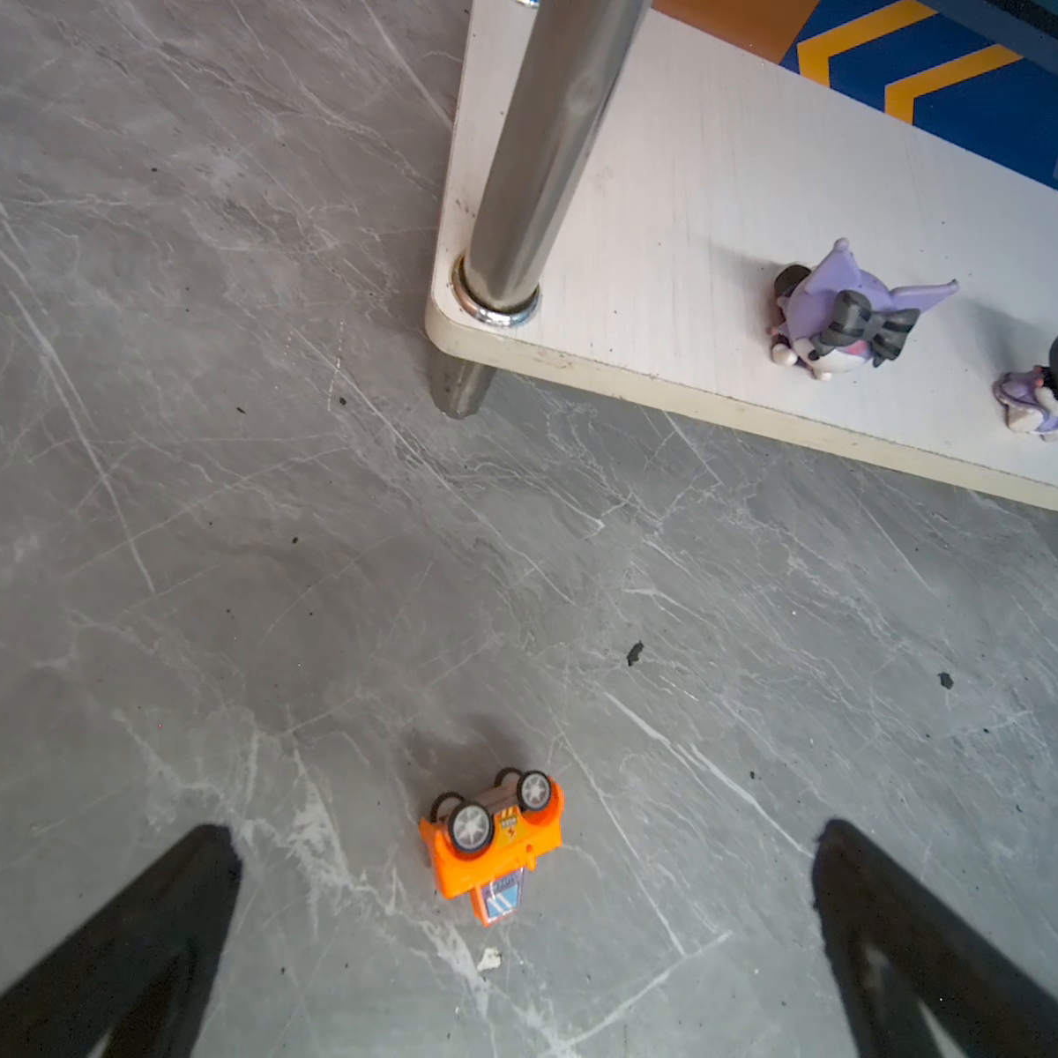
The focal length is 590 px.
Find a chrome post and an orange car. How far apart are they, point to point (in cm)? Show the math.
Chrome post: pixel (550, 137), depth ≈ 13.2 cm
Orange car: pixel (493, 838), depth ≈ 17.7 cm
Gap in the image plane ≈ 17.0 cm
Depth gap = 17.7 − 13.2 = 4.5 cm
Distance = √(gap in the image plane² + depth gap²) = √(17.0² + 4.5²) = 17.6 cm
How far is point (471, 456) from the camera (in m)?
0.25
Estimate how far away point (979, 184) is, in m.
0.33
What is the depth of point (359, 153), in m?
0.28
